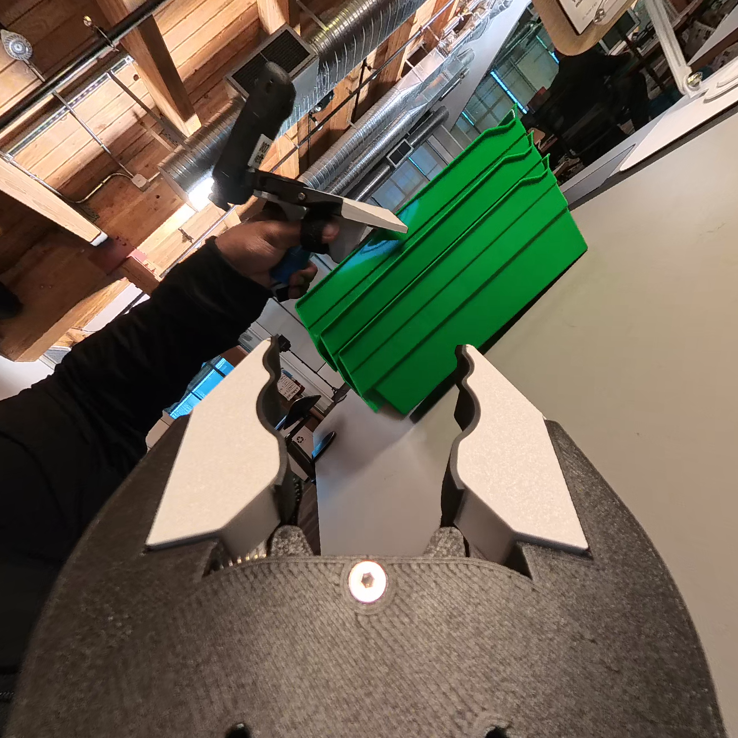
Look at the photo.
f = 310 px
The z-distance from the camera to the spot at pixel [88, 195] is 2758 mm.
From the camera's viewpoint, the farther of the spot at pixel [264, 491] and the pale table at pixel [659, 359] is the pale table at pixel [659, 359].
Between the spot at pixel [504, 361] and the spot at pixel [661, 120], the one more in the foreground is the spot at pixel [504, 361].
